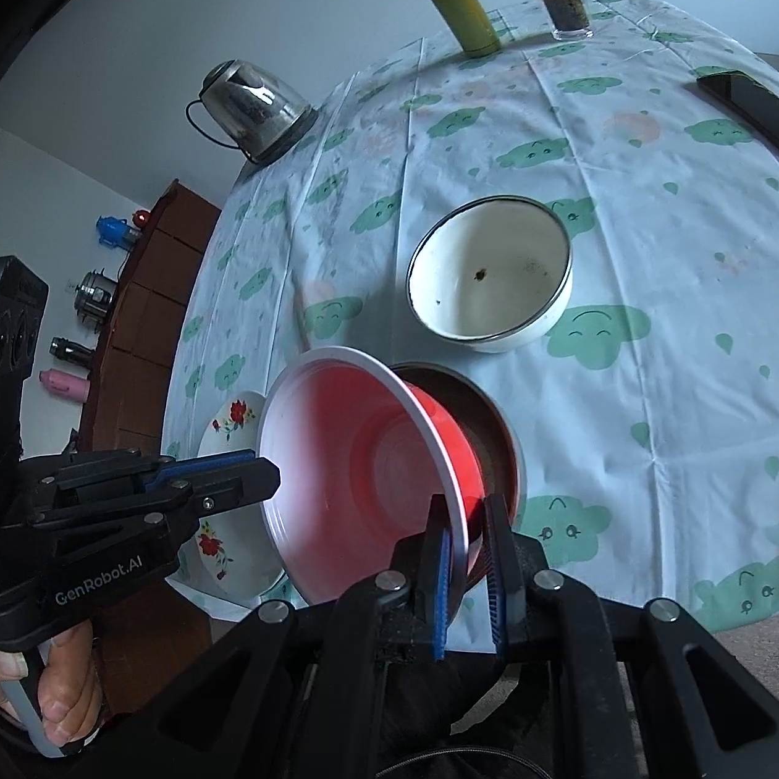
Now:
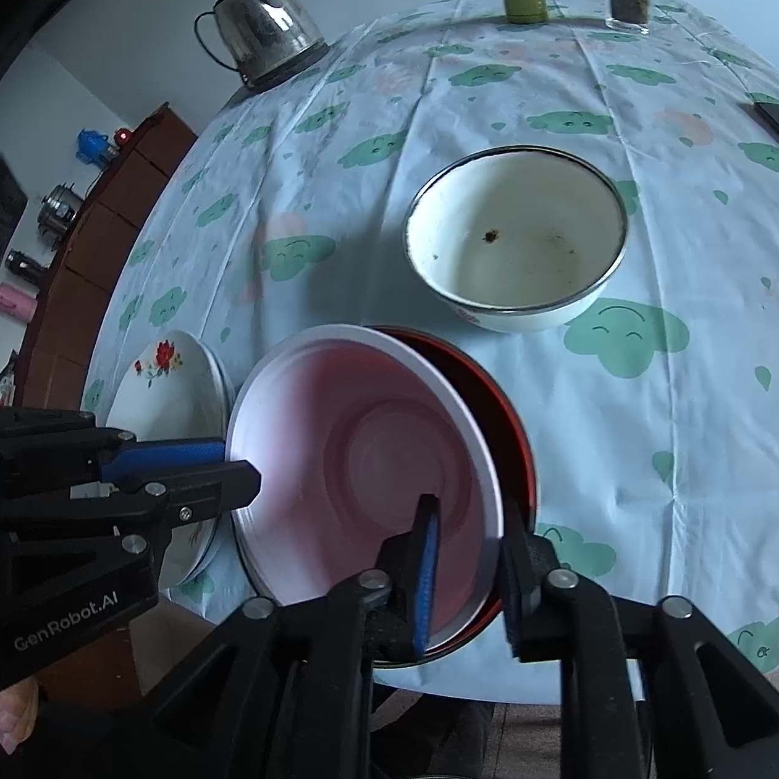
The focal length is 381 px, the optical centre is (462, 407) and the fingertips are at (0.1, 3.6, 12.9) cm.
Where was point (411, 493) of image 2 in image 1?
[426, 495]
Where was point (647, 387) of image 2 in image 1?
[618, 373]
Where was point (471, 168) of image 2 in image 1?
[450, 225]
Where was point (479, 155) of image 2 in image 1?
[452, 215]
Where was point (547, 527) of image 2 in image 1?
[553, 498]
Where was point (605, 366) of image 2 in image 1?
[581, 363]
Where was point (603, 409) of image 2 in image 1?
[585, 397]
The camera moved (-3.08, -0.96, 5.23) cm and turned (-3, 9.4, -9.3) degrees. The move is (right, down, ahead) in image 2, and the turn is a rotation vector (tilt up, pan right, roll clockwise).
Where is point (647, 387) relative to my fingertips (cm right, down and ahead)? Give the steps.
In image 1: (618, 373)
Lens distortion: significant, but it mostly cancels in the depth
Without the rotation = (618, 373) rotated by (3, -9.4, 9.3) degrees = (555, 375)
Parallax in x = 555 - 647 = -92 px
Pixels from centre = 555 - 462 = 93 px
Depth = (focal length × move right - pixels from centre × move ahead) / parallax = (381 × (-3.08) - 93 × 5.23) / (-92) = (-1173.48 - 486.39) / (-92) = -1659.87 / (-92) = 18.0 cm
Right of the camera ≈ 9.6 cm
Down from the camera ≈ -1.0 cm
From the fingertips = (right, down, depth) - fingertips = (9.6, -1.0, 18.0) - (0.1, 3.6, 12.9) = (9.5, -4.6, 5.1) cm
Is that point where the fingertips would close? no
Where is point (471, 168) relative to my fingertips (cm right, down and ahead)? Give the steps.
In image 1: (450, 225)
Lens distortion: significant, but it mostly cancels in the depth
Without the rotation = (450, 225) rotated by (3, -9.4, 9.3) degrees = (418, 193)
Parallax in x = 418 - 471 = -53 px
Pixels from centre = 418 - 462 = -44 px
Depth = (focal length × move right - pixels from centre × move ahead) / parallax = (381 × (-3.08) - (-44) × 5.23) / (-53) = (-1173.48 - (-230.12)) / (-53) = -943.36 / (-53) = 17.8 cm
Right of the camera ≈ 0.5 cm
Down from the camera ≈ -13.1 cm
From the fingertips = (right, down, depth) - fingertips = (0.5, -13.1, 17.8) - (0.1, 3.6, 12.9) = (0.4, -16.7, 4.9) cm
Is that point where the fingertips would close? no
